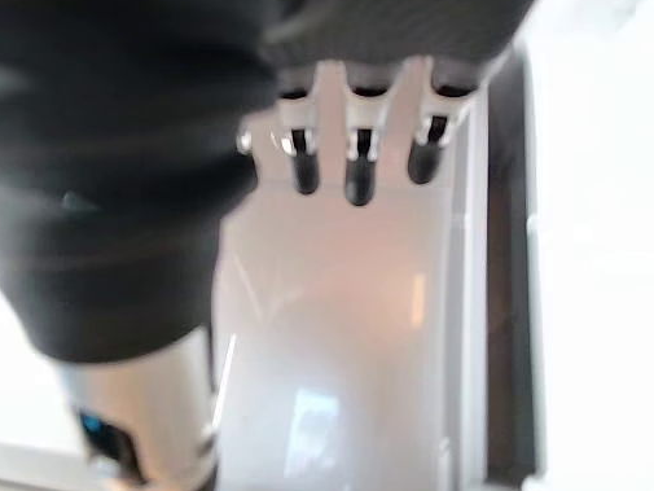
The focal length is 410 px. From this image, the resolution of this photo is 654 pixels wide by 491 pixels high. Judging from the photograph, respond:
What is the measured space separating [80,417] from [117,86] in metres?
0.059

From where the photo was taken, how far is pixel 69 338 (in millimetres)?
63

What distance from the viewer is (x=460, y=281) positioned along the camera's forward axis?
50.9cm

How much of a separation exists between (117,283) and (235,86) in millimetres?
33

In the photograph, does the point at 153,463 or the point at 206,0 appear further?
the point at 153,463

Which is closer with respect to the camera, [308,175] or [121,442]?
[121,442]

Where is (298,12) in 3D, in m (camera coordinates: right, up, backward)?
(-0.004, 0.032, -0.061)

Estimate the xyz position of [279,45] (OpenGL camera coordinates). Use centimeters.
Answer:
(-0.8, 3.0, -6.7)

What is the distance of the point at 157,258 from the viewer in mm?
60

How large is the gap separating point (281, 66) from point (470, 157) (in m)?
0.552

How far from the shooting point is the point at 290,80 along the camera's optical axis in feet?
0.394

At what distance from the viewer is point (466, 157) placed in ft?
1.882

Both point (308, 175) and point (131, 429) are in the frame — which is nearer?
point (131, 429)

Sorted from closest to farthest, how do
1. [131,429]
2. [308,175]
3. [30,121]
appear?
[30,121] → [131,429] → [308,175]

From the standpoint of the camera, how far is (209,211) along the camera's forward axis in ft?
0.203

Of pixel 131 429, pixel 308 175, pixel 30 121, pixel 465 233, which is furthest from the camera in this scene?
pixel 465 233

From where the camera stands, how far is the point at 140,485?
8.2 centimetres

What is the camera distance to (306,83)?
132mm

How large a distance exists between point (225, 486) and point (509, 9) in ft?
1.574

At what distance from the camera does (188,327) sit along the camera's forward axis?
0.069 m

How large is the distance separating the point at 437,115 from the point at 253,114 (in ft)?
0.318

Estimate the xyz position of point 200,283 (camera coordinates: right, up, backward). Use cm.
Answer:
(-2.1, -0.6, -6.8)

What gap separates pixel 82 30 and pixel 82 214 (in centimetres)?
2.2
